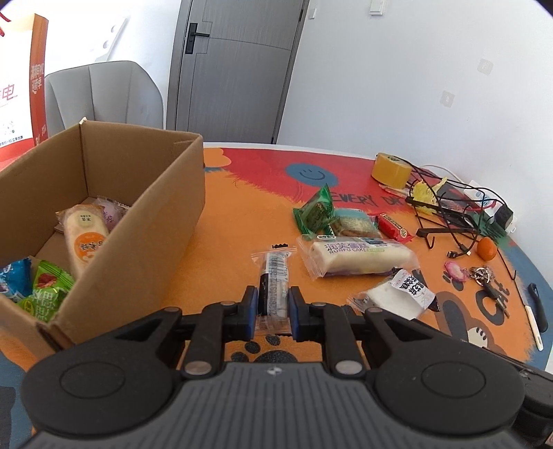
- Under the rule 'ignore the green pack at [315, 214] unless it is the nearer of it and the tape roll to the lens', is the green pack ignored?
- no
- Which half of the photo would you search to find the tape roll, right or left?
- right
